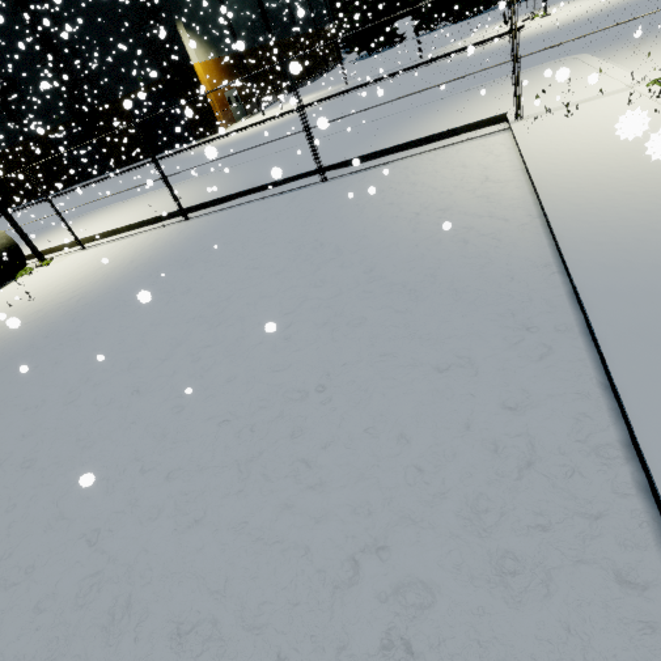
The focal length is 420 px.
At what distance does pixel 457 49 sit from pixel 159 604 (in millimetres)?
33176

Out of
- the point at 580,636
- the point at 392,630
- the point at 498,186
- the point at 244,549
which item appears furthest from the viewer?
the point at 498,186

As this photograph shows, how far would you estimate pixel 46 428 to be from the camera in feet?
20.0

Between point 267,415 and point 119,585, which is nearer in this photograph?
point 119,585

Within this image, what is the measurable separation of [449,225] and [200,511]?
5.61m

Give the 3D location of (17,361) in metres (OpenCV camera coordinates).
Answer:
(-6.51, 0.68, 8.74)

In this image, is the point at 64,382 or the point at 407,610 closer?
the point at 407,610

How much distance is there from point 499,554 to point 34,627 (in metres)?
3.86

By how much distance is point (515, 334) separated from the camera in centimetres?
449

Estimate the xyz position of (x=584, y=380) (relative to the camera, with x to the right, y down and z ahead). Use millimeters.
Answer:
(2262, 453, 3696)

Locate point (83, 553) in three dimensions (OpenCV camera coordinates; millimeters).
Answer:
(-2384, 2155, 3928)

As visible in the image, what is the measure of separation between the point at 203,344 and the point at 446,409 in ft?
13.6

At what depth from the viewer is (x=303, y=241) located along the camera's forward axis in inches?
353

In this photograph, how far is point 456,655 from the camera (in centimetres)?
236

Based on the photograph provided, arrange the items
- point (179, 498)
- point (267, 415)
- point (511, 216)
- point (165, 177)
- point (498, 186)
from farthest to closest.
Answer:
point (165, 177), point (498, 186), point (511, 216), point (267, 415), point (179, 498)

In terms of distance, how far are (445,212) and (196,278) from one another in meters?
5.36

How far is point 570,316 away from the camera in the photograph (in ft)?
14.5

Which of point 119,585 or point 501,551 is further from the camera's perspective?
point 119,585

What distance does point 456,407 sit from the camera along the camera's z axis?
12.8 feet

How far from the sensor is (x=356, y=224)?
28.7ft

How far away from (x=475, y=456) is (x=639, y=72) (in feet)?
42.8

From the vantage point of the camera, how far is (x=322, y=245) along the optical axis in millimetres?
8422

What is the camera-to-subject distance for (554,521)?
2807mm
